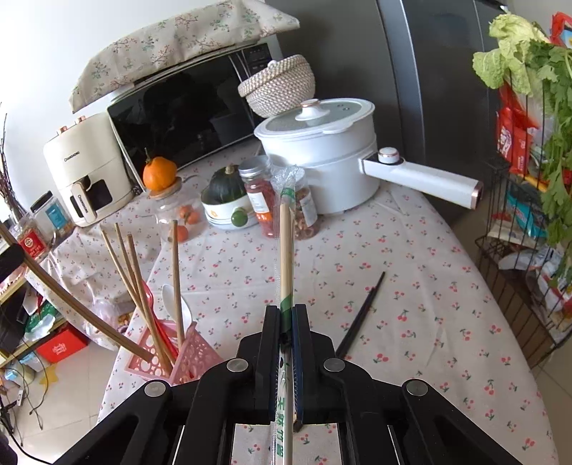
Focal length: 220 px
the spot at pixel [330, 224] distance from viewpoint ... 492 millimetres
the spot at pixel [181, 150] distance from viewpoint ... 622 millimetres
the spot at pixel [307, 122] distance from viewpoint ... 441 millimetres
